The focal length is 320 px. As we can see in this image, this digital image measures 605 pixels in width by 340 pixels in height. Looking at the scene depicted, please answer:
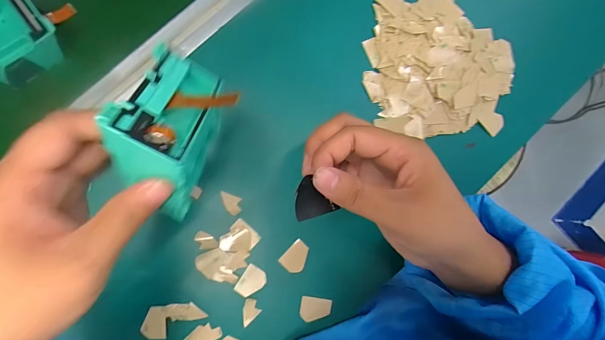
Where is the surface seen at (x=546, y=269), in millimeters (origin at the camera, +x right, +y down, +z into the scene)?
(158, 64, 210)

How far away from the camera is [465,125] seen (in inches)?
13.14

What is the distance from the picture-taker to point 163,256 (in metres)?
0.306

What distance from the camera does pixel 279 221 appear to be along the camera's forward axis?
0.319 metres

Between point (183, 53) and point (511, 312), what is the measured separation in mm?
341

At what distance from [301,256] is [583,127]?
1214mm

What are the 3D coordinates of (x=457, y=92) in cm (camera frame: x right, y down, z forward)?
(15.3, -7.7, 32.1)

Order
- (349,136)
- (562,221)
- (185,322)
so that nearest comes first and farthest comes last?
1. (349,136)
2. (185,322)
3. (562,221)

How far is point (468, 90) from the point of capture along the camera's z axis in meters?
0.323

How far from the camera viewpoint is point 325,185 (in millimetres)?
191

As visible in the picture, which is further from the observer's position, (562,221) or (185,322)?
(562,221)

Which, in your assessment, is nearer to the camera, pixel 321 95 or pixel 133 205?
pixel 133 205

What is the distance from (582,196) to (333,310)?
1.110m

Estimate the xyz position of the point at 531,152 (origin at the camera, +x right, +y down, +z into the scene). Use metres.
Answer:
(0.861, -0.067, 1.215)

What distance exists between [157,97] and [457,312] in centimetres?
24.5

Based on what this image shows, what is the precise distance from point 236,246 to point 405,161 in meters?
0.188

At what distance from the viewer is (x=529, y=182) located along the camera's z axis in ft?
3.834

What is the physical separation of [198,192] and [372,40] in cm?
23.3

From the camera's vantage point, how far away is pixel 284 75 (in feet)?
1.107

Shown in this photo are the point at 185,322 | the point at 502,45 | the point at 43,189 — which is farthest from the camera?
the point at 502,45

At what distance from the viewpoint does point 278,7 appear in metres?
0.337

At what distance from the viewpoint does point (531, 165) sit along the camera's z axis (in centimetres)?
118.4

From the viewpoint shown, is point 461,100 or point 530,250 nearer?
point 530,250
